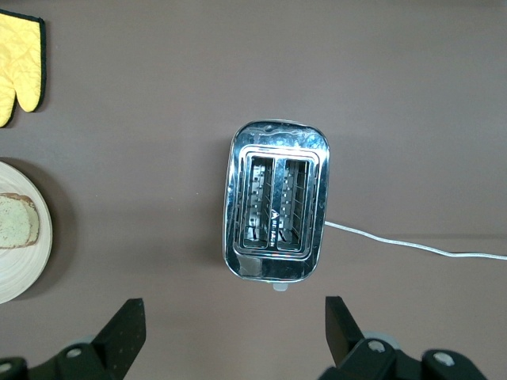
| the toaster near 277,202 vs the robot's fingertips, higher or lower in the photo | higher |
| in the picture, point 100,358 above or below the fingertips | below |
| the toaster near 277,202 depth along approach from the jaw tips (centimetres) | 30.0 |
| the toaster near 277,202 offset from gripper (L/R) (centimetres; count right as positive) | 4.7 |
